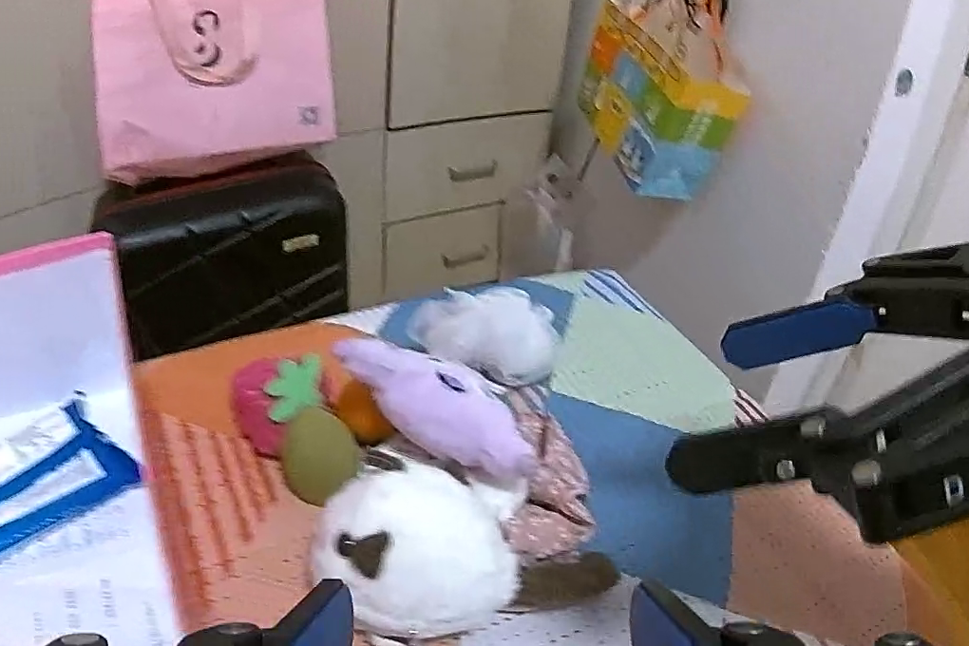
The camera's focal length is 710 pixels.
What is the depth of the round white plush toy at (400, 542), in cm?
30.1
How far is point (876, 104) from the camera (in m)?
0.671
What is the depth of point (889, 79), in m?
0.643
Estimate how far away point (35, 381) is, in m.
0.362
